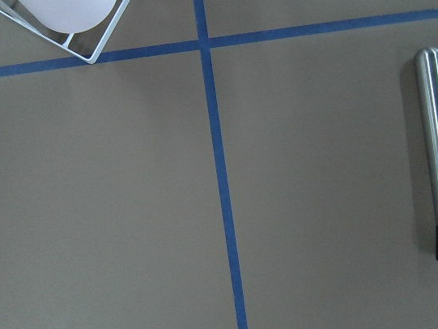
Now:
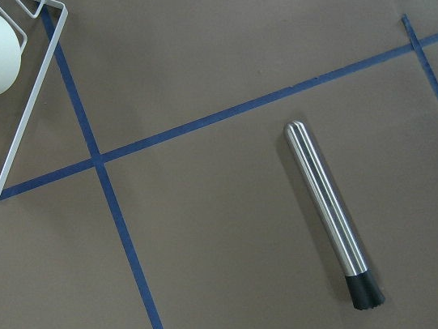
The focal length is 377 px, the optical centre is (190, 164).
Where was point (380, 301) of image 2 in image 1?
out of view
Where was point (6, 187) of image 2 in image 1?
[104, 51]
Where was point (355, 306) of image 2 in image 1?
out of view
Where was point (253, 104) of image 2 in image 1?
[387, 18]
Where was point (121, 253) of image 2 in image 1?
[209, 146]
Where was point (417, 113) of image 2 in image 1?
out of view
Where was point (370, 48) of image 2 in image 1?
out of view
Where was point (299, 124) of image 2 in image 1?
[437, 52]
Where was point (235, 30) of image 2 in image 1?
out of view
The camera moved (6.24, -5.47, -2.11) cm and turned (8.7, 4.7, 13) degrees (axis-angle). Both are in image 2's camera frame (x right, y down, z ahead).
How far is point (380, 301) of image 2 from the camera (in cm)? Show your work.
Same point in image 1: out of view, so can't triangulate
Depth ~ 39.5 cm
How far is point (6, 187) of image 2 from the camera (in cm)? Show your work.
Same point in image 1: (104, 51)
Lens distortion: small
Without the rotation = (104, 51) rotated by (-8.7, -4.7, -13) degrees = (57, 134)
Parallax in y = 134 - 187 = -53 px
Pixels from centre = 134 - 164 = -30 px
Depth = (focal length * move down - pixels from centre * move ahead) / parallax = (377 * (-5.47) - (-30) * (-2.11)) / (-53) = (-2062.19 - 63.3) / (-53) = -2125.49 / (-53) = 40.1 cm
